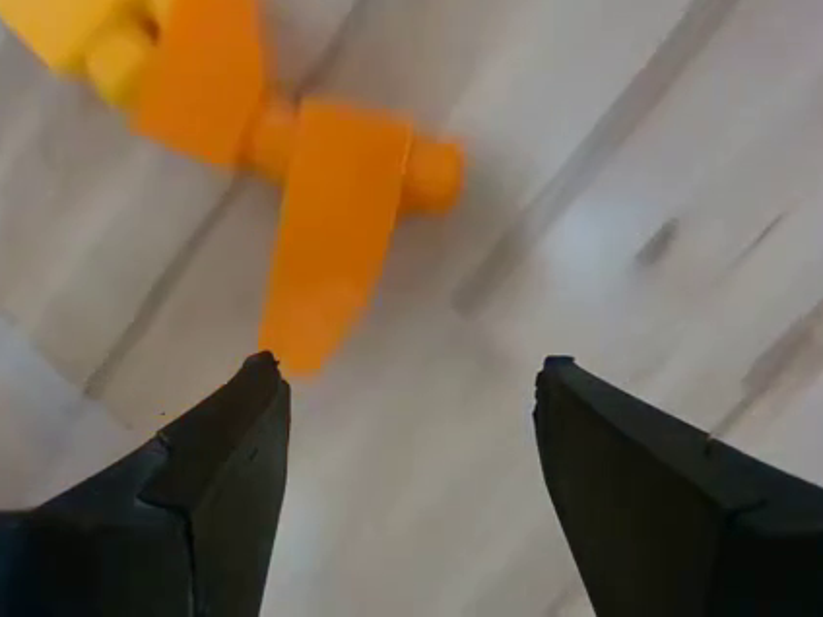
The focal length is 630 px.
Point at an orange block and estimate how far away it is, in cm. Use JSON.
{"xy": [354, 142], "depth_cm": 20.5}
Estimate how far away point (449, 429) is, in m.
0.255
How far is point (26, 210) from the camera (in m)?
0.248
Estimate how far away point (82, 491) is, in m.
0.062
